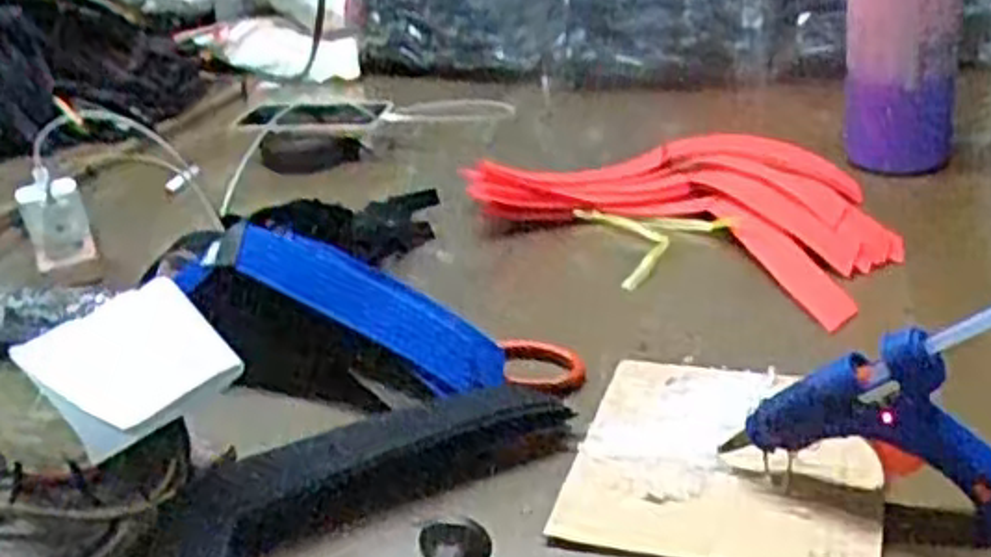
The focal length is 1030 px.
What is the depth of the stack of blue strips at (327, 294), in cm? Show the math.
Edges: (194, 260), (502, 383)
True size ≈ 20.3 cm
Apparent size = sqrt((502 - 194)^2 + (383 - 260)^2) = 332 px
Distance from the camera = focal length * true size / apparent size = 1030 * 20.3 / 332 = 63.0 cm
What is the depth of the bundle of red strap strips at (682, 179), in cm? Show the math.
Edges: (463, 170), (856, 304)
True size ≈ 33.4 cm
Apparent size = sqrt((856 - 463)^2 + (304 - 170)^2) = 415 px
Distance from the camera = focal length * true size / apparent size = 1030 * 33.4 / 415 = 82.9 cm
